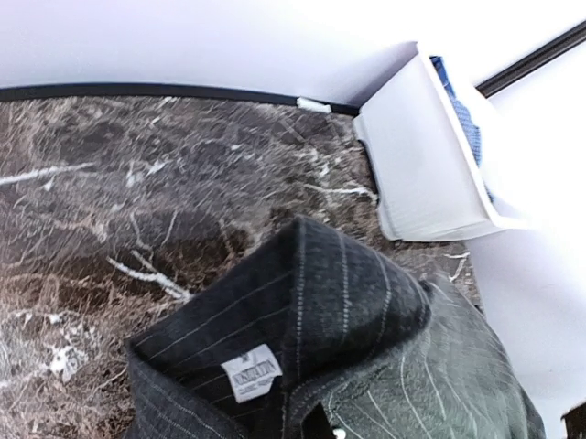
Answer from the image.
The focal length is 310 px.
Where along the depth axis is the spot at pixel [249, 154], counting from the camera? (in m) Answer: Approximately 0.350 m
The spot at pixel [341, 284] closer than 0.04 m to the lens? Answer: Nope
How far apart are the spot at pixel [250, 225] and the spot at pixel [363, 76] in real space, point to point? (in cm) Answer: Approximately 30.3 cm
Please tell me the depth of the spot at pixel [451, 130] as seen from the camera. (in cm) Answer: Approximately 32.2 cm
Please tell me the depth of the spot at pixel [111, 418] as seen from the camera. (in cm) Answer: Approximately 18.7 cm
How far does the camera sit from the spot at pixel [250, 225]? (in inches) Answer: Approximately 12.7 in
